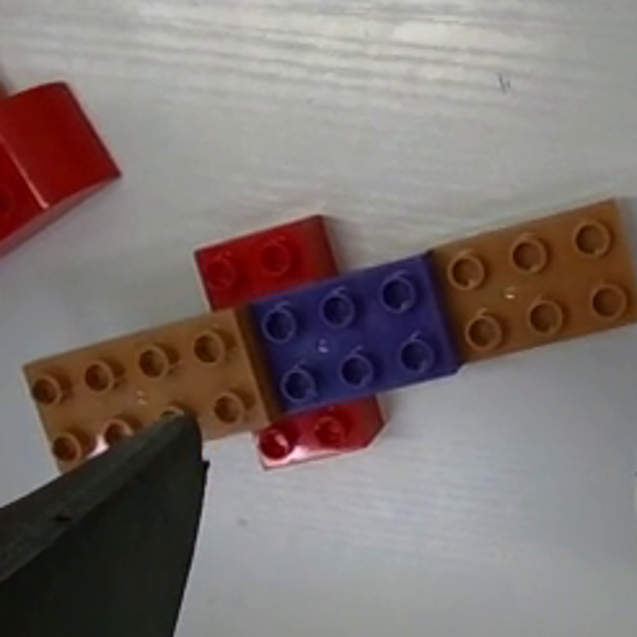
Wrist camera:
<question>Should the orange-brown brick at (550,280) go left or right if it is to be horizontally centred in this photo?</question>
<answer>Left</answer>
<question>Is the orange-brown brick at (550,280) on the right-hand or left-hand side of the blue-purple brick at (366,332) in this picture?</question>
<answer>Right</answer>
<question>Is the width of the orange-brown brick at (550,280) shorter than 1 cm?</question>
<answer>No</answer>
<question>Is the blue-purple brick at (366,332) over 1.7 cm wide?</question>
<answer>Yes</answer>
